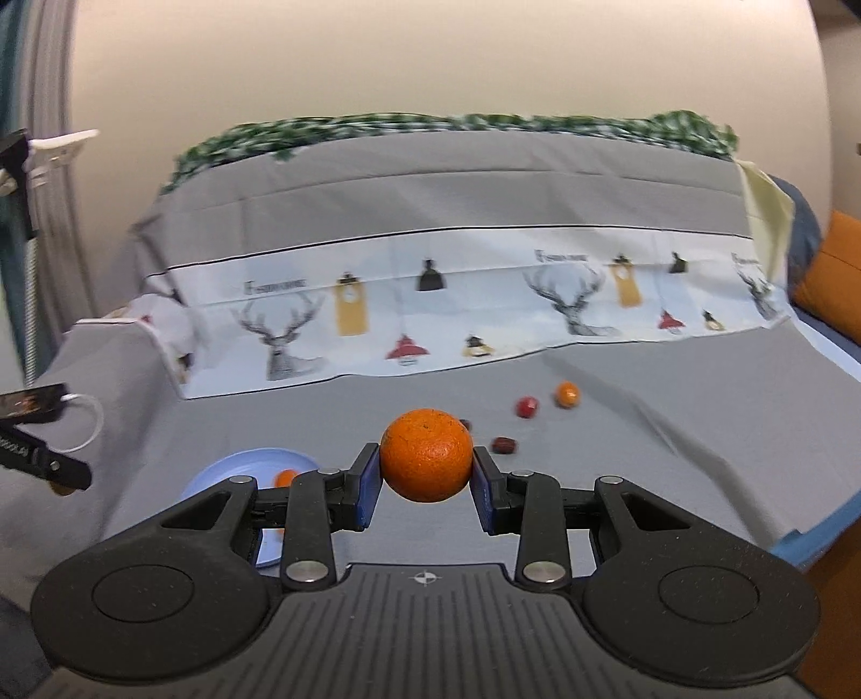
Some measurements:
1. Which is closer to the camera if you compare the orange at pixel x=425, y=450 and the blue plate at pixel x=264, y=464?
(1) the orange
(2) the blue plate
1
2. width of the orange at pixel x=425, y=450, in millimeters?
30 mm.
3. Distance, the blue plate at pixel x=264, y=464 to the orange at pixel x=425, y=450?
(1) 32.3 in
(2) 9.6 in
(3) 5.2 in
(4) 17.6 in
4
